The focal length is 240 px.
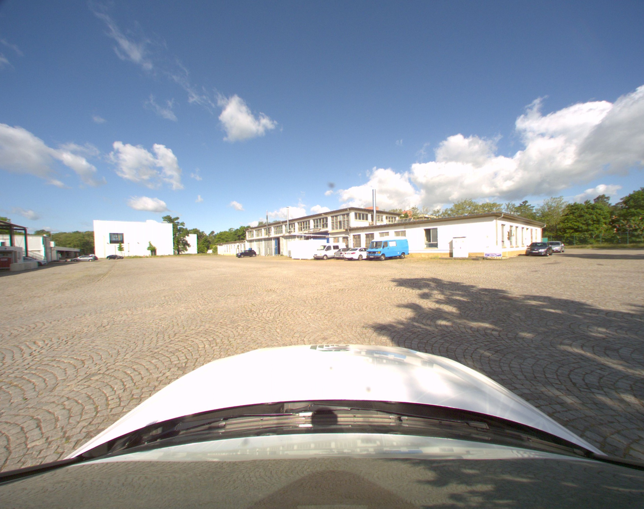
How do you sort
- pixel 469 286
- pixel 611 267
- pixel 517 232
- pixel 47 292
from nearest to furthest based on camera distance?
pixel 469 286 → pixel 47 292 → pixel 611 267 → pixel 517 232

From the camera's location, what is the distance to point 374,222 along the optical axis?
126 feet

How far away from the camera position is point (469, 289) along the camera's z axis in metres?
8.79

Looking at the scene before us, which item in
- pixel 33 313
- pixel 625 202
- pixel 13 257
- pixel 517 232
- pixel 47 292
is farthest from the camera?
pixel 625 202

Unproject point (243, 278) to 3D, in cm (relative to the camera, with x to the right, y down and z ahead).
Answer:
(-434, 130, 1265)

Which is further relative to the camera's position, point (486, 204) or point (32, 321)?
point (486, 204)

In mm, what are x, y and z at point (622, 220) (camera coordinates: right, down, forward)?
(59171, -6356, 48172)

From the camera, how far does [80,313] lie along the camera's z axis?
6005 mm

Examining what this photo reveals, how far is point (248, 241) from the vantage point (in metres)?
66.9

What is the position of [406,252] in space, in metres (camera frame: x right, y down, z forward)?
(8.91, -0.02, 26.69)

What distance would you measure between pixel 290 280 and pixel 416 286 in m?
5.63

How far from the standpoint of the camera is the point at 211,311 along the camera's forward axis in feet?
19.5

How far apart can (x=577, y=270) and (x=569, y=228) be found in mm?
59324

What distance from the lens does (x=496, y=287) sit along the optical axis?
9029 mm

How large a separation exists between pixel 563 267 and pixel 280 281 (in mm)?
15912

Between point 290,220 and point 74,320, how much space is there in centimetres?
4444

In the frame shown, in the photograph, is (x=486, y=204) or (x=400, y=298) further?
(x=486, y=204)

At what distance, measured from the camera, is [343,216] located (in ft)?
125

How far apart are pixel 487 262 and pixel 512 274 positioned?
704 cm

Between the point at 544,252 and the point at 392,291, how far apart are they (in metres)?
24.6

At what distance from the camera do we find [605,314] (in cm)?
531

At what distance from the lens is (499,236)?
22504mm

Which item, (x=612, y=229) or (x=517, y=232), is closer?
(x=517, y=232)
